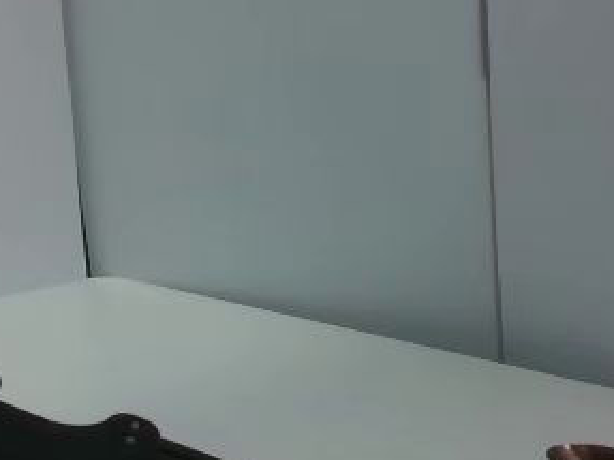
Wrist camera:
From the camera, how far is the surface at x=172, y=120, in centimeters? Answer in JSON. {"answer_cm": 92.3}
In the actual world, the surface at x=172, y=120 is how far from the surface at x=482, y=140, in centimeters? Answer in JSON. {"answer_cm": 27.6}
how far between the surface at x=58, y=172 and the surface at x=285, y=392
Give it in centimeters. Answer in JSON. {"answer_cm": 37.6}
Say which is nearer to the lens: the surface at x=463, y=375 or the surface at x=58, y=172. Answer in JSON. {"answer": "surface at x=463, y=375"}
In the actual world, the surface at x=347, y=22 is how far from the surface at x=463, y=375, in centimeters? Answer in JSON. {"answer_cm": 22.6}
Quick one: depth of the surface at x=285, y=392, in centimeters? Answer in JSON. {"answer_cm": 69.1}
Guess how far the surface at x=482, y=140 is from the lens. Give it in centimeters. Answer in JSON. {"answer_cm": 72.8}
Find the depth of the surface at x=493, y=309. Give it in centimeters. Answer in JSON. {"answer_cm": 74.7}
